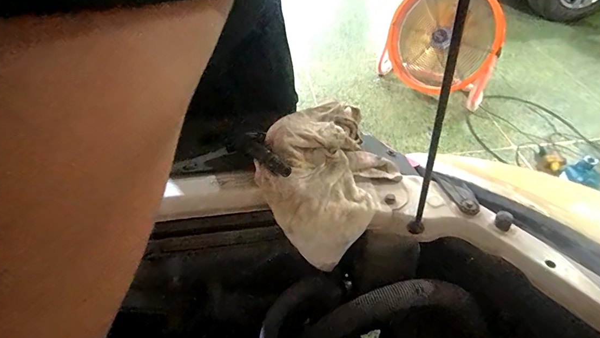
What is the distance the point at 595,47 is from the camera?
216.5cm

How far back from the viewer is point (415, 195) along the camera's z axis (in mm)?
535

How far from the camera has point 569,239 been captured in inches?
17.48

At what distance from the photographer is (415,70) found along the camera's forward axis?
5.995 feet

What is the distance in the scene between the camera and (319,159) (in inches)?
21.02

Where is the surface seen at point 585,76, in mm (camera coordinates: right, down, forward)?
(1647, -531, 1997)

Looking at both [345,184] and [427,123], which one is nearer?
[345,184]

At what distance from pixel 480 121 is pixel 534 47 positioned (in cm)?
81.5

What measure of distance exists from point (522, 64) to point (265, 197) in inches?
79.94

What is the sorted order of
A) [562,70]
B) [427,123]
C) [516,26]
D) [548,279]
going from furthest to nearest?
[516,26]
[562,70]
[427,123]
[548,279]

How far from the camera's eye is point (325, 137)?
1.752 feet

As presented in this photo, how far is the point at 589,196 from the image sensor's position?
0.481 metres

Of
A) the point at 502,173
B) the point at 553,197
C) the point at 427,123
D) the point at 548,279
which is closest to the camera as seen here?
the point at 548,279

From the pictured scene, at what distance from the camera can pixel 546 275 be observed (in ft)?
1.375

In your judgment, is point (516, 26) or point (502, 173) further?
point (516, 26)

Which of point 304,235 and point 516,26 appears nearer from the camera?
point 304,235

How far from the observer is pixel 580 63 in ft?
6.685

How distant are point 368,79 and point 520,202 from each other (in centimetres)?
160.2

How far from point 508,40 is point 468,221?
6.885 feet

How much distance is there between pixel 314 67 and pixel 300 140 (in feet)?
4.947

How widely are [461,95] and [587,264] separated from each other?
1.580m

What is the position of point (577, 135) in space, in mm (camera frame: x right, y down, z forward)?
(1323, -158, 1651)

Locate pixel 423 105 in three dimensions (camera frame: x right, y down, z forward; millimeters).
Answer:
(632, -324, 1783)
